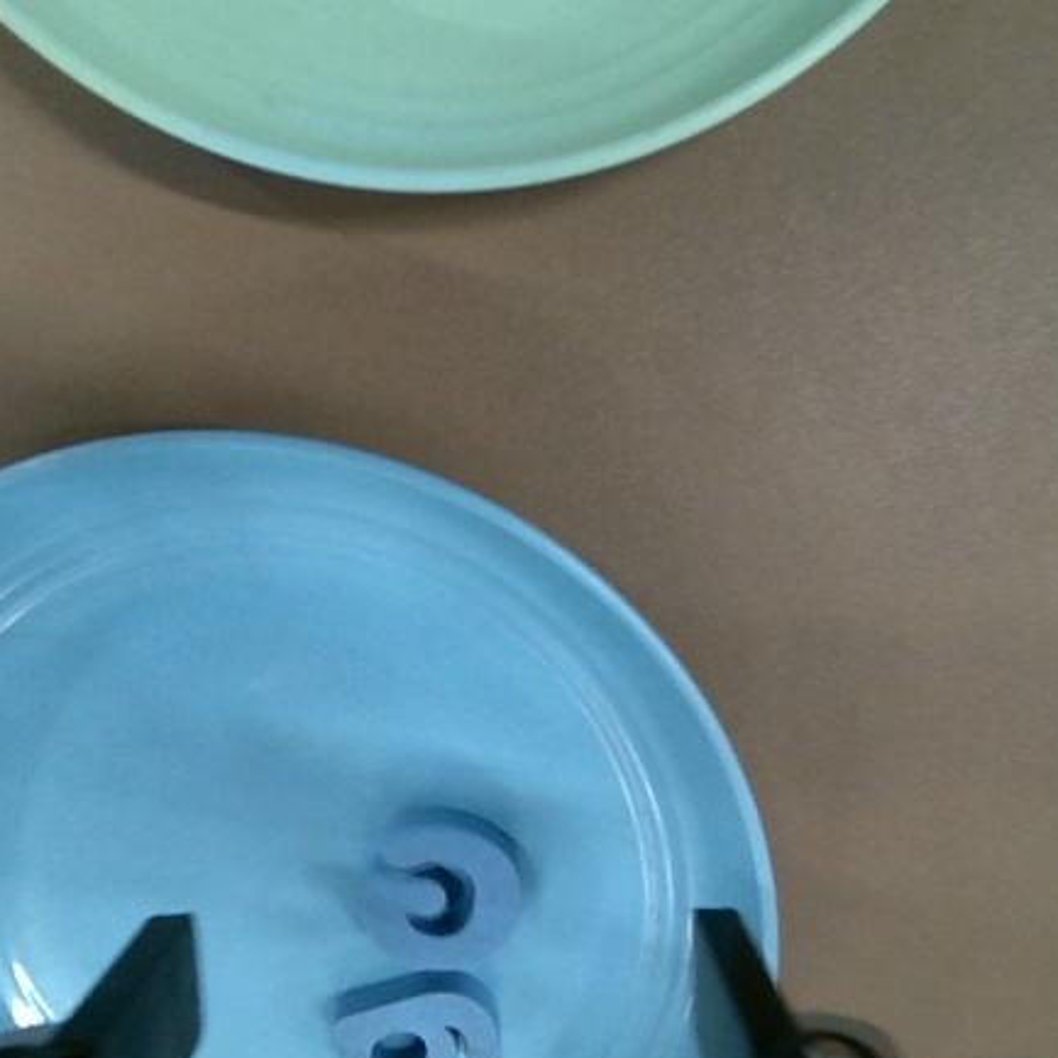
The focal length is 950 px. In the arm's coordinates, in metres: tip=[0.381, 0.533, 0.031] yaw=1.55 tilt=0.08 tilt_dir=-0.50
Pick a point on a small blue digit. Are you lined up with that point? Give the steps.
Small blue digit: pixel (409, 1027)
Going straight down, the gripper lands at: (457, 866)
Error right in the picture ≈ -0.011 m
Error up in the picture ≈ -0.035 m
Picture right, in the arm's axes = (cos(yaw), sin(yaw)) = (cos(1.55), sin(1.55)) = (0.021, 1.000)
Picture up, in the arm's axes = (-sin(yaw), cos(yaw)) = (-1.000, 0.021)
Move = error right × picture right + error up × picture up = -0.011 × (0.021, 1.000) + (-0.035) × (-1.000, 0.021) = (0.035, -0.012) m
Target = tip + move = (0.381, 0.533) + (0.035, -0.012) = (0.416, 0.521) m
Distance to move = √(0.035² + (-0.012)²) = 0.037 m
Lined up (within 0.02 m)? 0.037 ≥ 0.02, so no
